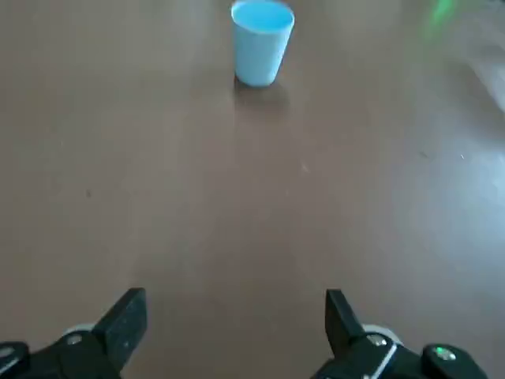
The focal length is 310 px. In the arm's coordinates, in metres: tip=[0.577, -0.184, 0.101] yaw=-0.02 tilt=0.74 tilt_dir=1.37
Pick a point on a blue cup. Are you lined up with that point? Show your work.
Blue cup: at (263, 23)
Spot straight below the gripper: (223, 332)
Gap right in the image ≈ 0.025 m
Gap up in the image ≈ 0.360 m
Image right, in the arm's axes = (cos(yaw), sin(yaw)) = (cos(-0.02), sin(-0.02)) = (1.000, -0.020)
Image up, in the arm's axes = (-sin(yaw), cos(yaw)) = (0.020, 1.000)
Move = gap right * image right + gap up * image up = 0.025 * (1.000, -0.020) + 0.360 * (0.020, 1.000) = (0.032, 0.359) m
New position = tip + move = (0.577, -0.184) + (0.032, 0.359) = (0.609, 0.175) m
Distance to move = sqrt(0.032^2 + 0.359^2) = 0.360 m
Lined up (within 0.02 m)? 0.360 >= 0.02, so no
